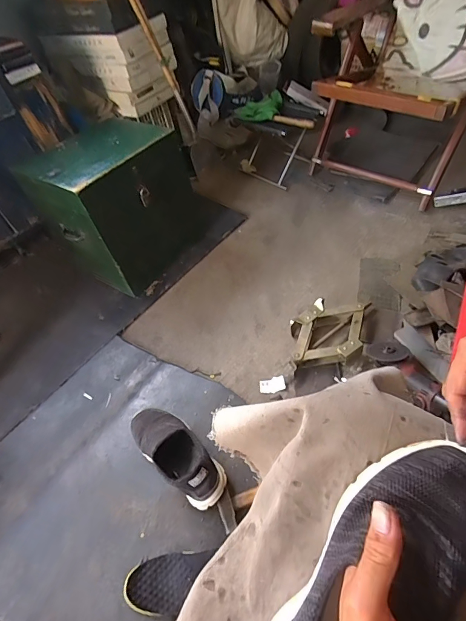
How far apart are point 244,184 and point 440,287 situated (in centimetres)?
81.7

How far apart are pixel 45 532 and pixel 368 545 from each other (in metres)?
0.703

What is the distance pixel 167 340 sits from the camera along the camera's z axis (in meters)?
0.999

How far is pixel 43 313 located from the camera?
44.08 inches

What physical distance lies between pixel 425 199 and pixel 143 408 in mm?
984

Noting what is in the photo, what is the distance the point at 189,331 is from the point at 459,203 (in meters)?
0.886

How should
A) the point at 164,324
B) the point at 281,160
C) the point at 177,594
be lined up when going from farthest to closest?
the point at 281,160 > the point at 164,324 > the point at 177,594

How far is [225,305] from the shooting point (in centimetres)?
106.0

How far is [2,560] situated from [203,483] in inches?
15.33

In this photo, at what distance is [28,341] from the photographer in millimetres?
1065

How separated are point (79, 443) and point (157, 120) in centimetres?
118.4

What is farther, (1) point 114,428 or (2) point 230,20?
(2) point 230,20

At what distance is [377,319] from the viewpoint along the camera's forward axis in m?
0.915

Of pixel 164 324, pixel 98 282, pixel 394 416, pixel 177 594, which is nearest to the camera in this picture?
pixel 394 416

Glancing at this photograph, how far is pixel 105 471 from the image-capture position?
0.792m

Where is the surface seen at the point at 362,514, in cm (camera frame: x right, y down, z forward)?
(10.7, 16.7, 29.3)

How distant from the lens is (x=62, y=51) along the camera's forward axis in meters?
1.167

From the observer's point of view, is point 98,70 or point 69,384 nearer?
point 69,384

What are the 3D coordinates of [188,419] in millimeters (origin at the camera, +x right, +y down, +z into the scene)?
(-97, 248, 841)

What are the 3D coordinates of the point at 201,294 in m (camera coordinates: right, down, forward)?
(-0.089, -0.049, 1.098)

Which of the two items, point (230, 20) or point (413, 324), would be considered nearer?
point (413, 324)

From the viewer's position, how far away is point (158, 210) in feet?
3.702

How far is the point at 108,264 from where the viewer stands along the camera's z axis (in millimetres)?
1020
